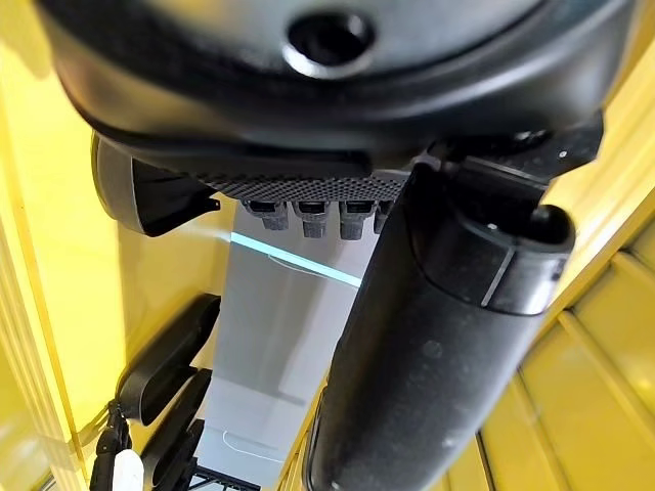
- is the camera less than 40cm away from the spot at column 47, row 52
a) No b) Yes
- b
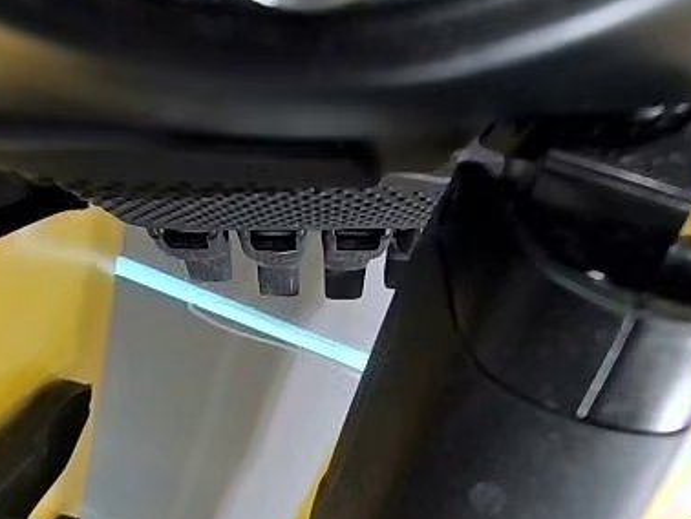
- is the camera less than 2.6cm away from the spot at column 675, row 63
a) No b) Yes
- a
